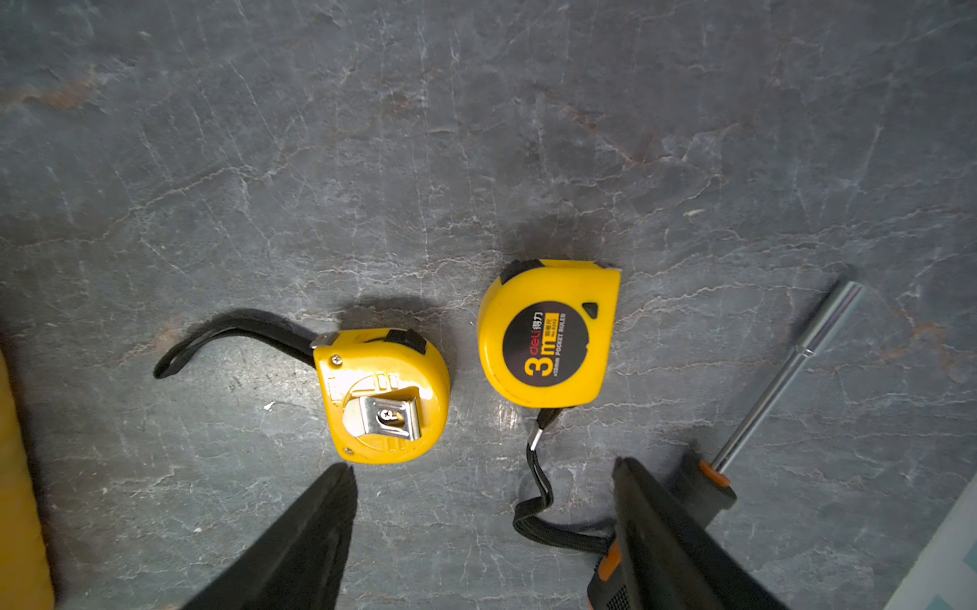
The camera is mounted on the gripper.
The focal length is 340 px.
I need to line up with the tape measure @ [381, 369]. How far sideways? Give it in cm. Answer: 4.4cm to the left
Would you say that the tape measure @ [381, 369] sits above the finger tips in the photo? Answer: yes
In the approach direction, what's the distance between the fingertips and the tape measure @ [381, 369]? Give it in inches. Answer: 2.1in
